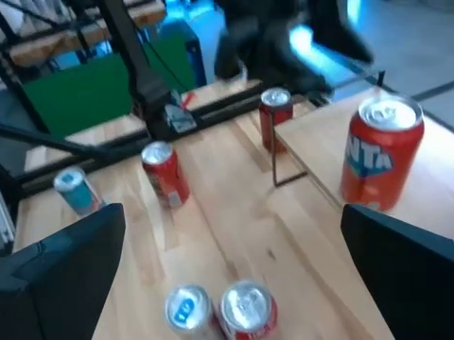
If a gripper meant to grasp the leftmost of the red soda can at (162,168) or the Red Bull can at (72,184) in the image slipped onto the other one, which did it end up grasping?
the red soda can

If the arm adds an item to the right end of the row formed by the Red Bull can at (72,184) and the red soda can at (162,168), which one does it go next to, the Red Bull can at (72,184) or the red soda can at (162,168)?
the red soda can

